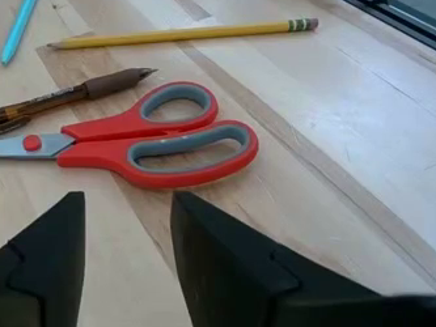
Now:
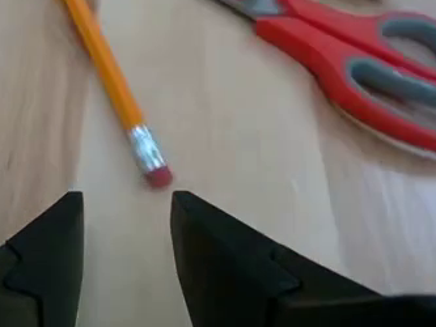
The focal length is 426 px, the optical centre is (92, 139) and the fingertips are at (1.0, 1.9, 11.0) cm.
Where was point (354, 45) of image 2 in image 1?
[127, 137]
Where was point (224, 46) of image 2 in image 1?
[44, 190]
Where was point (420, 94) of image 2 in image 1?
[187, 145]
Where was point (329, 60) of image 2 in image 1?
[114, 160]
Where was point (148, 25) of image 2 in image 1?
out of view
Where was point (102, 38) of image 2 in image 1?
out of view
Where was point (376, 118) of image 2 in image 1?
[165, 182]
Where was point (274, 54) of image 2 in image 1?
[81, 172]
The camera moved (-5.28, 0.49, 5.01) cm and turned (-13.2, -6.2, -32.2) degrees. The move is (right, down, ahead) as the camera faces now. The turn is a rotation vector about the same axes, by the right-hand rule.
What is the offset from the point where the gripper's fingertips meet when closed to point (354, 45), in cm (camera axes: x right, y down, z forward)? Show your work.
In image 1: (127, 137)
Lens distortion: small
Corrected for the turn = (127, 137) rotated by (13.2, 6.2, 32.2) degrees = (196, 74)
Disparity in x = 196 − 354 = -158 px
Pixels from centre = 196 − 92 = 104 px
Depth = (focal length × move right − pixels from centre × move ahead) ÷ disparity = (426 × (-5.28) − 104 × 5.01) ÷ (-158) = (-2249.28 − 521.04) ÷ (-158) = -2770.32 ÷ (-158) = 17.5 cm
Right of the camera = (x − centre x) × depth ÷ focal length = (354 − 92) × 17.5 ÷ 426 = 10.8 cm
Down from the camera = (y − centre y) × depth ÷ focal length = (45 − 139) × 17.5 ÷ 426 = -3.9 cm
From the fingertips = (right, down, depth) − fingertips = (10.8, -3.9, 17.5) − (1.0, 1.9, 11.0) = (9.8, -5.8, 6.5) cm
Would closing now pinch that exact spot? no
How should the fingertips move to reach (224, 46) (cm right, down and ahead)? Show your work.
In image 1: (44, 190)
Lens distortion: small
Corrected for the turn = (44, 190) rotated by (13.2, 6.2, 32.2) degrees = (95, 76)
Disparity in x = 95 − 224 = -129 px
Pixels from centre = 95 − 92 = 3 px
Depth = (focal length × move right − pixels from centre × move ahead) ÷ disparity = (426 × (-5.28) − 3 × 5.01) ÷ (-129) = (-2249.28 − 15.03) ÷ (-129) = -2264.31 ÷ (-129) = 17.6 cm
Right of the camera = (x − centre x) × depth ÷ focal length = (224 − 92) × 17.6 ÷ 426 = 5.5 cm
Down from the camera = (y − centre y) × depth ÷ focal length = (46 − 139) × 17.6 ÷ 426 = -3.8 cm
From the fingertips = (right, down, depth) − fingertips = (5.5, -3.8, 17.6) − (1.0, 1.9, 11.0) = (4.5, -5.7, 6.6) cm
Would closing now pinch that exact spot? no
